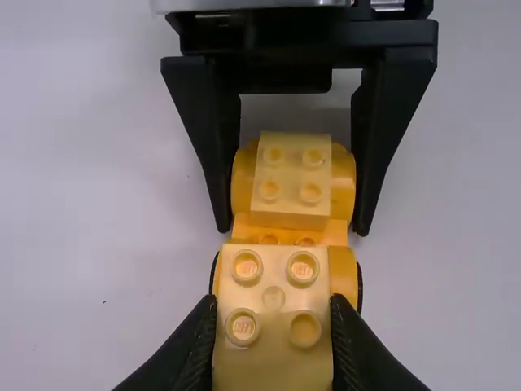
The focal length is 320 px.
gripper opening for the yellow studded block at <291, 182>: 3 centimeters
